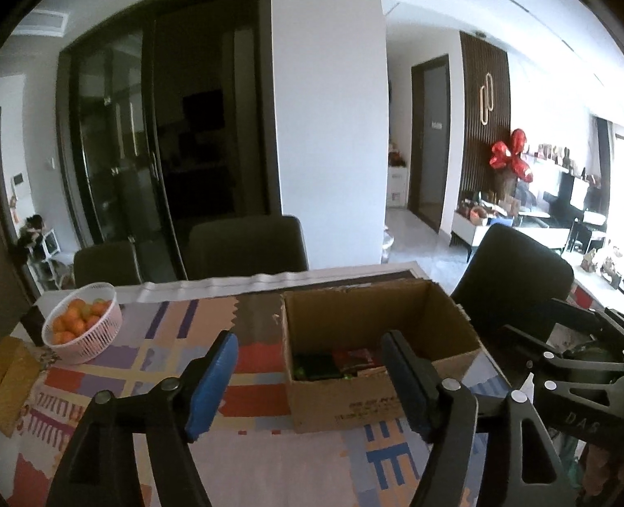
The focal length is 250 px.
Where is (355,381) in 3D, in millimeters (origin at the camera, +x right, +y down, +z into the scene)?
(43, 124, 222)

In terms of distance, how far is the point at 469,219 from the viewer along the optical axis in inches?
79.83

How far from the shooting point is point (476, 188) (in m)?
2.157

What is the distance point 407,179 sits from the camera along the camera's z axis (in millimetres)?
3344

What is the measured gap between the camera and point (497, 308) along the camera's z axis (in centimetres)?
63.2

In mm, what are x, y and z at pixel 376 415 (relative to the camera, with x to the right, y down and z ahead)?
(86, 214, 279)

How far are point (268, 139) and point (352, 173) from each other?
0.484m

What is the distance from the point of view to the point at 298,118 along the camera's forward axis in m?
1.164

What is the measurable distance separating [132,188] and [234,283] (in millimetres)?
1301

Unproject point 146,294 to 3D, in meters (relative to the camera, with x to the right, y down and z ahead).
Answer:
(-0.470, 0.109, 0.605)

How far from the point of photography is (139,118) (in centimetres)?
111.8

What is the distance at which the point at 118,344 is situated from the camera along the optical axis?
0.426 m

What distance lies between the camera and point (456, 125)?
6.586 ft

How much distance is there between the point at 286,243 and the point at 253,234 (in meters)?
0.106

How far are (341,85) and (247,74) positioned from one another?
520mm

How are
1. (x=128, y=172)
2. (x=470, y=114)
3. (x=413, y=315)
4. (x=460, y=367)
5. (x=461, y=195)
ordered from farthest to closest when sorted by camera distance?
(x=461, y=195)
(x=470, y=114)
(x=128, y=172)
(x=413, y=315)
(x=460, y=367)

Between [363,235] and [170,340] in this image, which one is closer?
[170,340]

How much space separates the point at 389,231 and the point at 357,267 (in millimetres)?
2258

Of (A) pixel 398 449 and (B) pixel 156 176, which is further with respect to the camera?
(B) pixel 156 176

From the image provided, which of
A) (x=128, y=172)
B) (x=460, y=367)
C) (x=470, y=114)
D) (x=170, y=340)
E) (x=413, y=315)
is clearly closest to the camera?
(x=460, y=367)

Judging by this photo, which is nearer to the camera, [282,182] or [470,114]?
[282,182]

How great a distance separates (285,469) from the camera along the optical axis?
24.2 cm

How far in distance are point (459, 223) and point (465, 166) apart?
1.907ft
